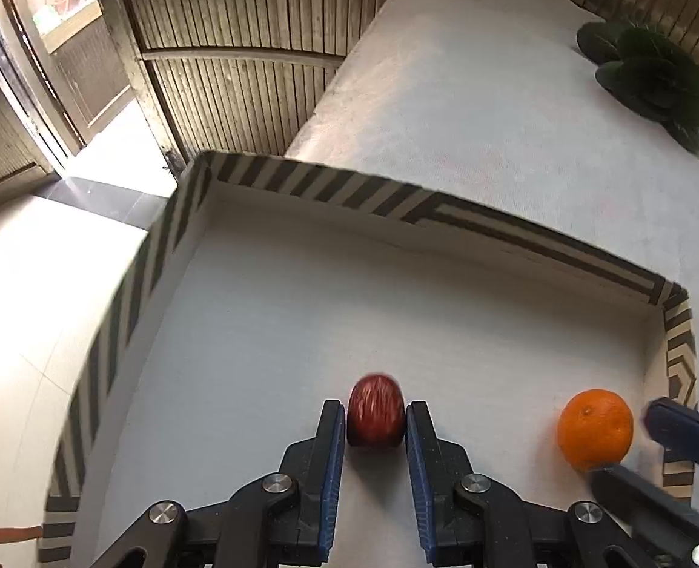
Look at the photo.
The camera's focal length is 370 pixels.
**how far apart the surface at <645, 296> and the surface at <139, 63>
Options: 4685 mm | 1038 mm | 2205 mm | 9956 mm**
1038 mm

**Guess how far the surface at <645, 296> is from the lens.
Options: 65 mm | 129 mm**
129 mm

**Could you estimate how far the surface at <640, 468> is from the camera?
Options: 59 mm | 111 mm**
111 mm

